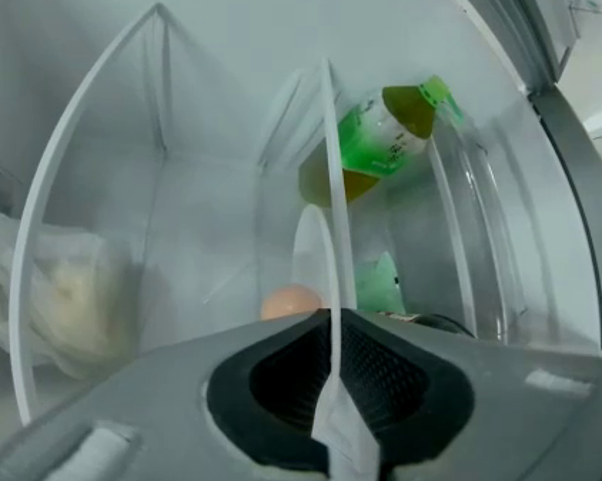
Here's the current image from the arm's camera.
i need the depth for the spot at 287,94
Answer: That's 259mm.
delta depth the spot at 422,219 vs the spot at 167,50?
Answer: Depth difference is 215mm.
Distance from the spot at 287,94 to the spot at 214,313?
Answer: That's roughly 363mm.
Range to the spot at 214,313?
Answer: The depth is 365mm.
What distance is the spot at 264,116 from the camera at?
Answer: I'd estimate 298mm.
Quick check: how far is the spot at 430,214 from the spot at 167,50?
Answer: Somewhere around 504mm.
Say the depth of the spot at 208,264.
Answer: Depth: 378mm.
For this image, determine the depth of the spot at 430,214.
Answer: Its depth is about 383mm.
